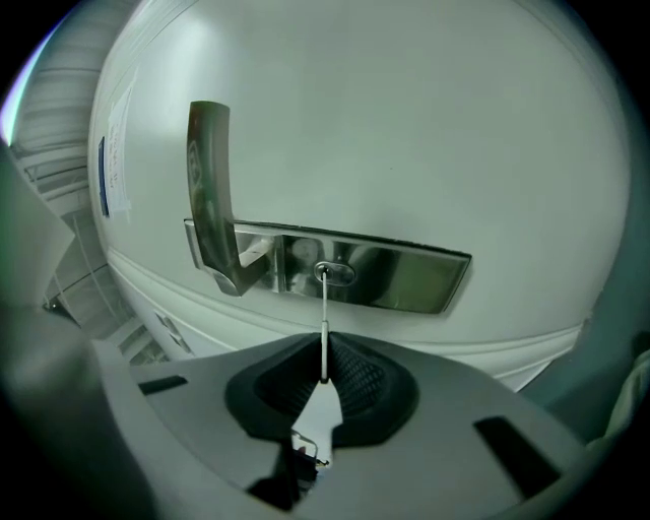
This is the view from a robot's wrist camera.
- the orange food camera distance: not in view
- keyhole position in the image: [329, 271]
